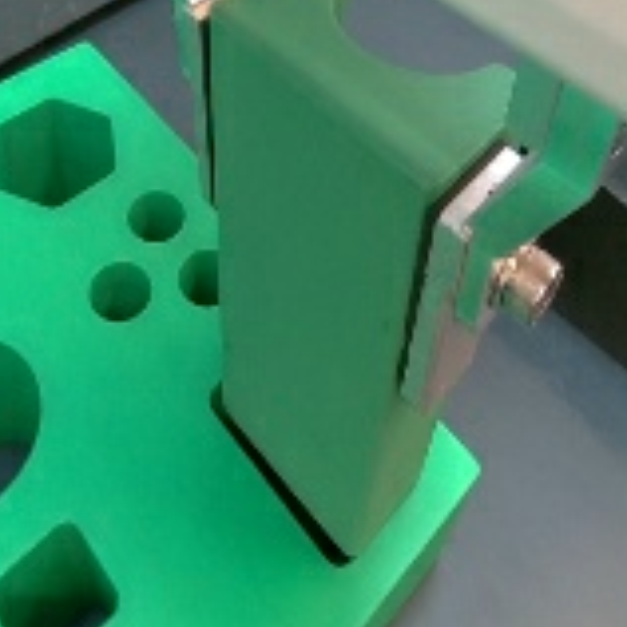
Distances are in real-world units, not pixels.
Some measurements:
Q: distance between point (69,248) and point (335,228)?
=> About 13.7 cm.
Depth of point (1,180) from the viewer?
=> About 26.2 cm.
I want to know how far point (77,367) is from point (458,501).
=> About 12.7 cm.
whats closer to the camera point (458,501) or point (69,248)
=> Point (458,501).
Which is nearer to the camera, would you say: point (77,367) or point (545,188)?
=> Point (545,188).
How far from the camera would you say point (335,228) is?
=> About 12.6 cm.
